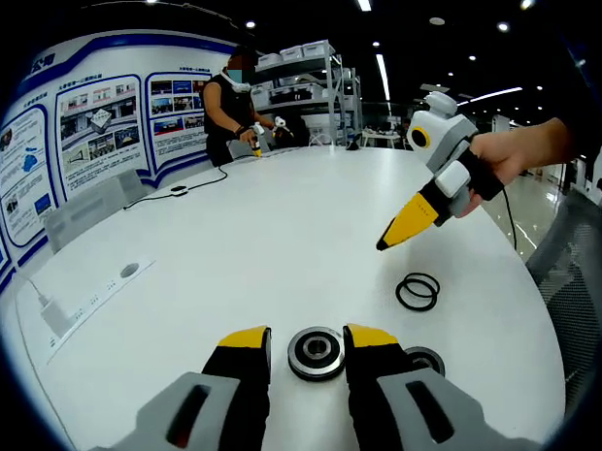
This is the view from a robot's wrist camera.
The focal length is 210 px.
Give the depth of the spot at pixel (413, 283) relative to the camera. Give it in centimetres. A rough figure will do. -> About 19 centimetres.
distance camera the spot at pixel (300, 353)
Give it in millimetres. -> About 121 millimetres.
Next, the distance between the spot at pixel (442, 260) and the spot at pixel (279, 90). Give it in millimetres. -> About 2501 millimetres.
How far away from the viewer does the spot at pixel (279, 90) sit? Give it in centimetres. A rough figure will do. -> About 205 centimetres.
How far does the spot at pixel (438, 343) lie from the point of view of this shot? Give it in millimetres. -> About 122 millimetres.
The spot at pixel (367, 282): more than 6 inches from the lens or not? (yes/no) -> Yes.
